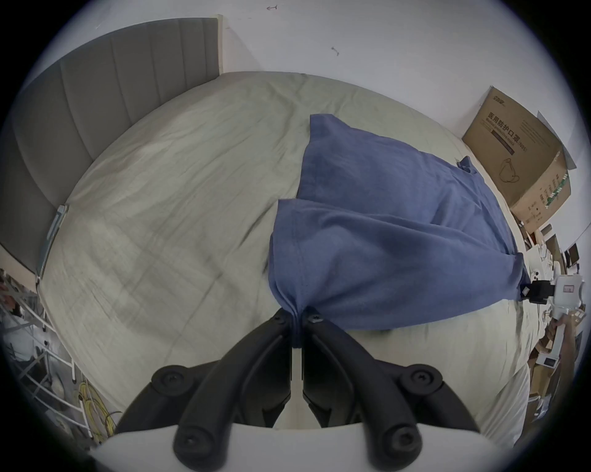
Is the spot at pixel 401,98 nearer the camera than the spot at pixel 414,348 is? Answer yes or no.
No.
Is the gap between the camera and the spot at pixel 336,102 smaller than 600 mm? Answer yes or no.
Yes.
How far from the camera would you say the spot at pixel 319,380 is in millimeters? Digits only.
68
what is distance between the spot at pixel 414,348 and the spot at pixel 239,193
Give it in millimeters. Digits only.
244
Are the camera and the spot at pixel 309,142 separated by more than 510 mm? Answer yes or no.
No.
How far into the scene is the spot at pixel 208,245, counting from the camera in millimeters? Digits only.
148
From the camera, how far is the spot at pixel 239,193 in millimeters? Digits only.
182
